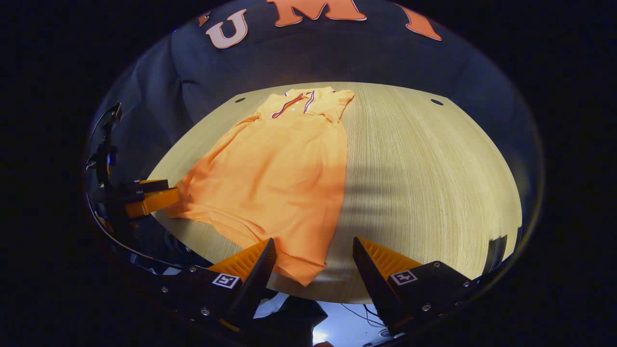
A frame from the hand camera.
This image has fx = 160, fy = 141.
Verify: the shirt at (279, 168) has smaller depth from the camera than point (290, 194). Nope.
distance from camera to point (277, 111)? In camera coordinates, point (277, 111) has a depth of 36.1 centimetres.
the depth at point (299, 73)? Along the camera's viewing axis, point (299, 73) is 54.4 centimetres out.
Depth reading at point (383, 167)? In this image, the depth of point (383, 167) is roughly 20.6 centimetres.
